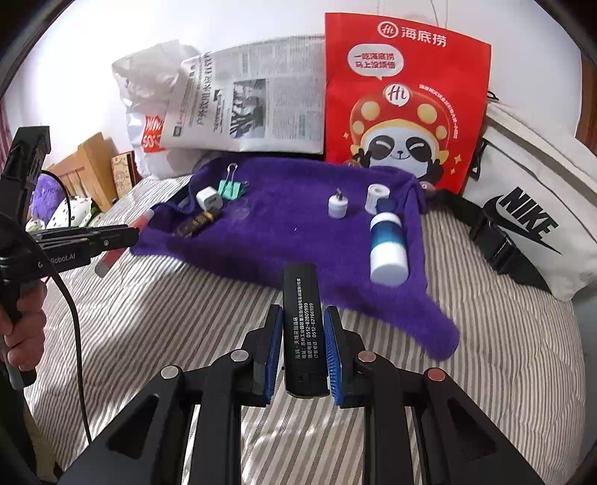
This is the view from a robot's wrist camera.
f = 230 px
camera depth of the spot at pixel (440,190):
29 cm
camera range to the spot at pixel (437,240):
26 cm
d_depth(the spot at pixel (202,107), the spot at pixel (228,272)):
8 cm
camera range to the spot at pixel (312,144):
33 cm
